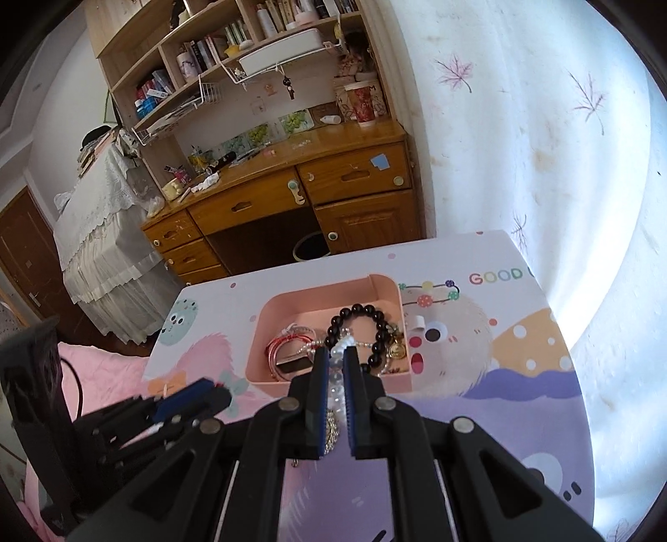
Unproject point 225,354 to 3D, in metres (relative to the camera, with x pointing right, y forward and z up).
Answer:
(-0.165, 0.350, -0.101)

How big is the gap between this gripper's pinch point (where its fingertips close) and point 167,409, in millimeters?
129

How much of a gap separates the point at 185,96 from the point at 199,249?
29.02 inches

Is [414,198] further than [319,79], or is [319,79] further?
[319,79]

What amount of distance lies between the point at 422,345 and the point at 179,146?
5.185 feet

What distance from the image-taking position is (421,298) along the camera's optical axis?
0.315 meters

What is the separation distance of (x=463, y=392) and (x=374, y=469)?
0.385 ft

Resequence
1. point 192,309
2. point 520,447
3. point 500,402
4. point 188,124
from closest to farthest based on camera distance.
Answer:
point 520,447 → point 500,402 → point 192,309 → point 188,124

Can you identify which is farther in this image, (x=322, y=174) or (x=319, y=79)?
(x=319, y=79)

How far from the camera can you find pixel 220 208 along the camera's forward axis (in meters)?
0.850

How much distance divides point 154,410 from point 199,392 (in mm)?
45

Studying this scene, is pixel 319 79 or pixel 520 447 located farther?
pixel 319 79

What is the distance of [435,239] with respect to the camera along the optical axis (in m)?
0.382

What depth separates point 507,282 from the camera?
0.286 m

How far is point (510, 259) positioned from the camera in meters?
0.307

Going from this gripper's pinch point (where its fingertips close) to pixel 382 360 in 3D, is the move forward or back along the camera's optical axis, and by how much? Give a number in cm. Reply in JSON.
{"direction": "forward", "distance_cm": 13.8}

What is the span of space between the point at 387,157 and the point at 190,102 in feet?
2.720

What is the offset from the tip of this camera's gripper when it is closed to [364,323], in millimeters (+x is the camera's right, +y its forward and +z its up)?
(35, 186, -9)

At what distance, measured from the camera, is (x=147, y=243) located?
41.65 inches

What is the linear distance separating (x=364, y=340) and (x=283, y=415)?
23.6 centimetres

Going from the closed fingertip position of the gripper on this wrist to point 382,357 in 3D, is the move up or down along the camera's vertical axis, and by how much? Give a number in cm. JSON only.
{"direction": "down", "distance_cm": 4.1}

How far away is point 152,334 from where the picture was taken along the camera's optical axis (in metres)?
1.440

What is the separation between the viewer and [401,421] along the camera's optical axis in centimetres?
6.5

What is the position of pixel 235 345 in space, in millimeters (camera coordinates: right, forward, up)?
(-149, 356, -87)

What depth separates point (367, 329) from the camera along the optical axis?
1.009 ft

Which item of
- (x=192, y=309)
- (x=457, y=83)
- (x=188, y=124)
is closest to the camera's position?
(x=457, y=83)

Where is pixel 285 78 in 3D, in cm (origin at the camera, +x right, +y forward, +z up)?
(-17.7, 67.1, 74.5)
